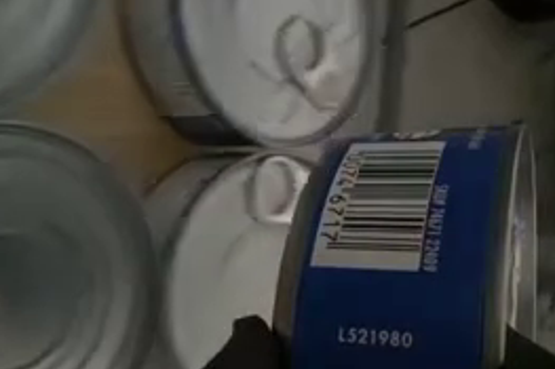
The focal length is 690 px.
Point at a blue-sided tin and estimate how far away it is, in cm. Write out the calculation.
Position in the image: (408, 353)
Edge pixels: (289, 345), (501, 363)
Apparent size = sqrt((501 - 289)^2 + (363 - 345)^2) = 213 px
Real size: about 2.7 cm
Distance = focal length * real size / apparent size = 690 * 2.7 / 213 = 8.7 cm
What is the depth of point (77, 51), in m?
0.170
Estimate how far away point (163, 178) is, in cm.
22.5
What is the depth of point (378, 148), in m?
0.107
